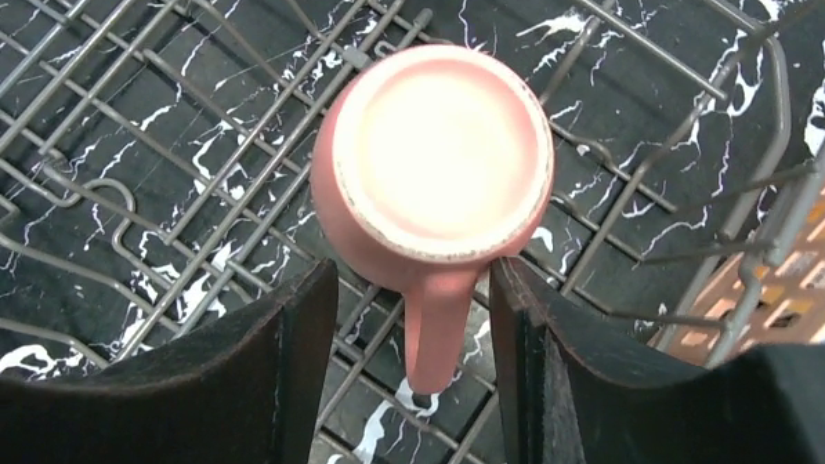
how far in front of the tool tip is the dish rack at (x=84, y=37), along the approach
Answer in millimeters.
Around 143 millimeters.
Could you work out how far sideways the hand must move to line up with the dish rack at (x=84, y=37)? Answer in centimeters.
Left 15.9 centimeters.
